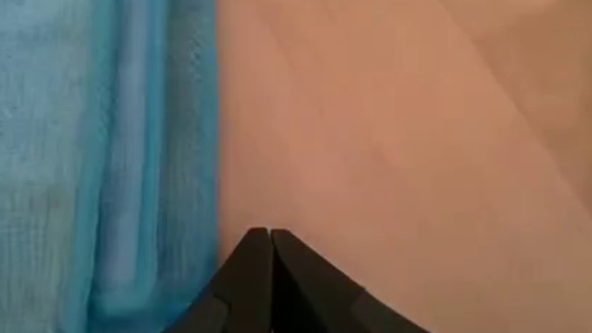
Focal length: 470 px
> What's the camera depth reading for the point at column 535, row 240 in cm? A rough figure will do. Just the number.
12
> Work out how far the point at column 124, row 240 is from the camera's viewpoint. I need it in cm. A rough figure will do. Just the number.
10
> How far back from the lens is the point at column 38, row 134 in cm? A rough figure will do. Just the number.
11
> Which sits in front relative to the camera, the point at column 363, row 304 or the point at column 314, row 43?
point at column 363, row 304
